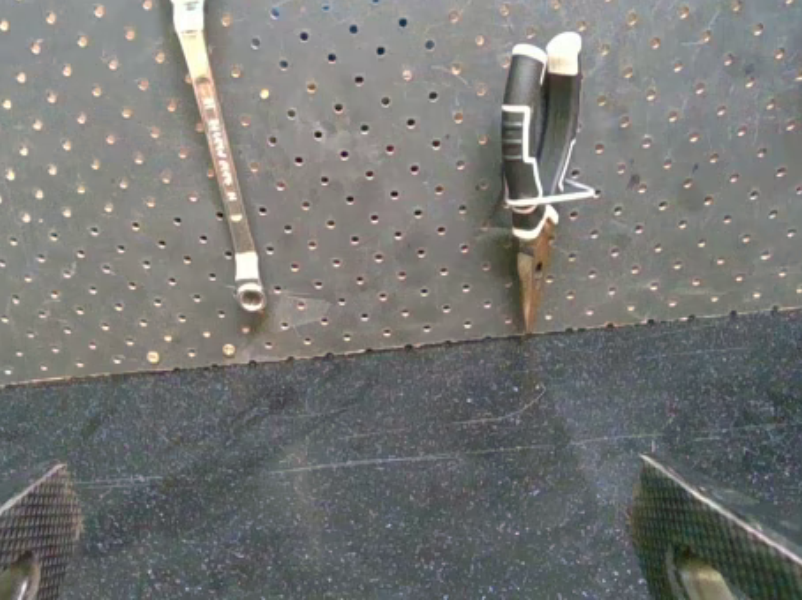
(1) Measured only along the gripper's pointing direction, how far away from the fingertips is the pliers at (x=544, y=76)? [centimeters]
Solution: Roughly 23.9 centimeters
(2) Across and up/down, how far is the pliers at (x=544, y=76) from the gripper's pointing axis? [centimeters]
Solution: Right: 8.9 centimeters; up: 3.9 centimeters
